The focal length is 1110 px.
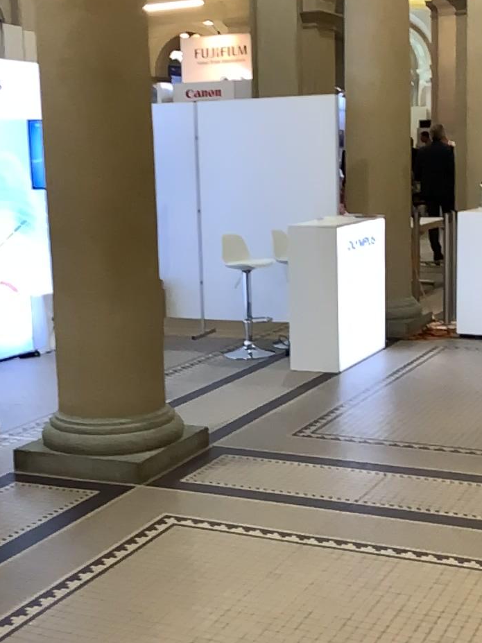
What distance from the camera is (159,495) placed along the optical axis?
15.8 ft

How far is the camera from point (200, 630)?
140 inches

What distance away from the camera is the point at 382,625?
3.55m

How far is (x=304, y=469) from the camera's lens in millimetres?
4992

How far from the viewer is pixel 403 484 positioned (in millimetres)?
4769

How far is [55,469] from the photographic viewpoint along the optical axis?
4.97 m

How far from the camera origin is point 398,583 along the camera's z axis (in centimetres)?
388
